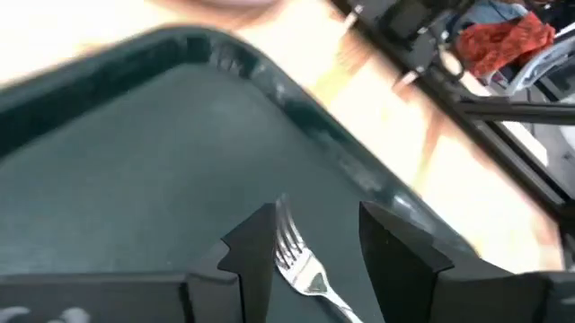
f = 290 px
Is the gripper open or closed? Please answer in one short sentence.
The gripper is open.
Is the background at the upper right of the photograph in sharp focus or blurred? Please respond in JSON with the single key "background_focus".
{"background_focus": "blurred"}
Camera distance of the spot at pixel (107, 173)? Round it.
~16cm
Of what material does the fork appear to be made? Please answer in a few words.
Shiny, silver-coloured metal
